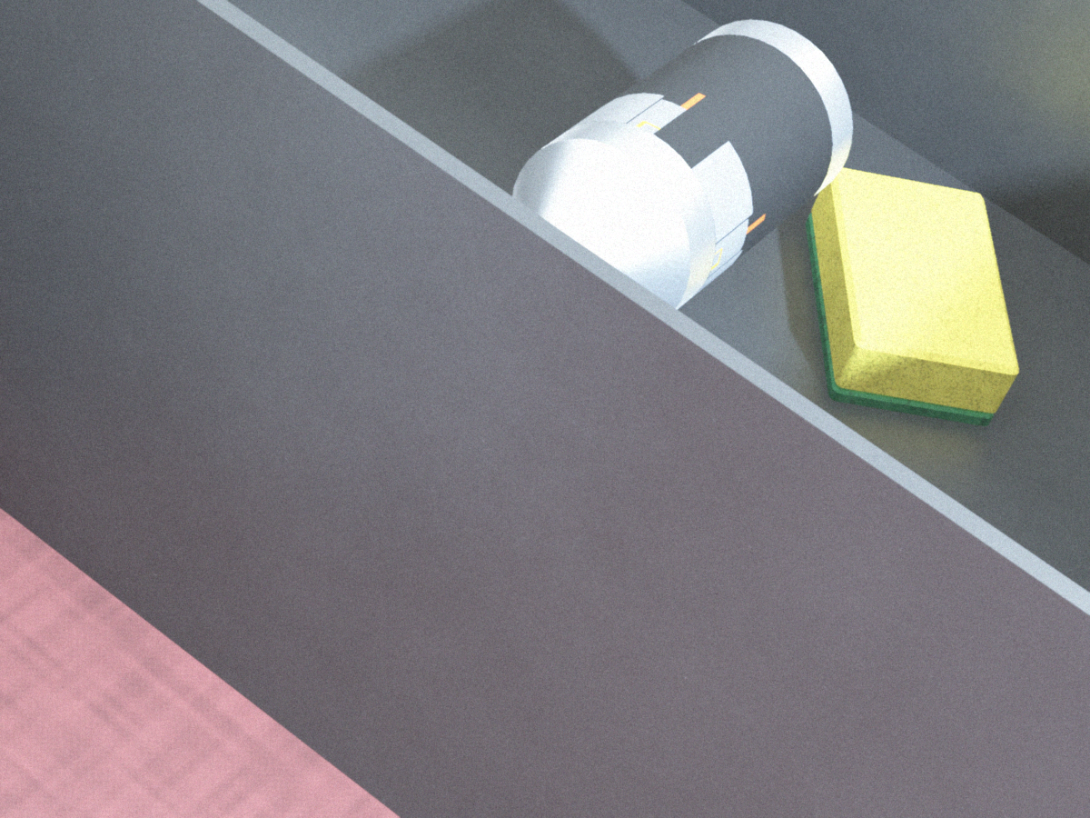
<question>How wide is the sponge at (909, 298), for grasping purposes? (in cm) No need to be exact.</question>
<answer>Somewhere near 7 cm.</answer>
